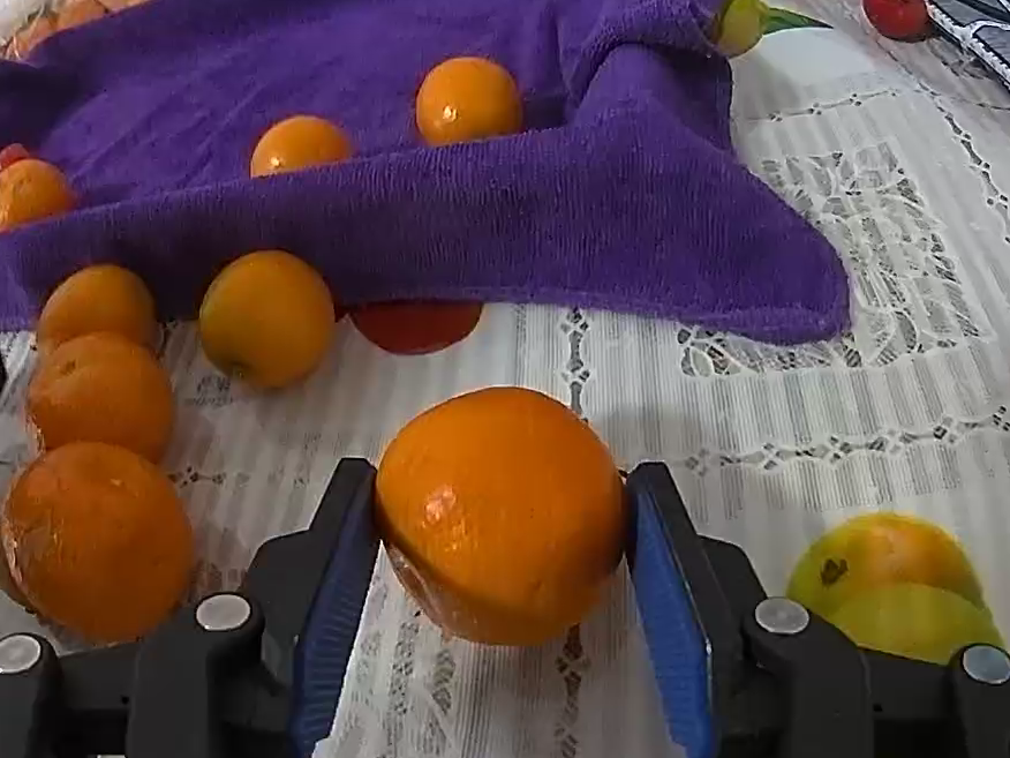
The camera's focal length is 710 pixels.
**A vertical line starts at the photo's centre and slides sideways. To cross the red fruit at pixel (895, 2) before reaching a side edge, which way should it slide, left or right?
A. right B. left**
A

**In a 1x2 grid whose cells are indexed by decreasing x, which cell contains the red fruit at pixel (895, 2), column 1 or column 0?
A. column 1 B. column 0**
B

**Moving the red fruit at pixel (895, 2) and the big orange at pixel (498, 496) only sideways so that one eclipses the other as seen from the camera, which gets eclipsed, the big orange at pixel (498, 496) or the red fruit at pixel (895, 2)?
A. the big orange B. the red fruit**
B

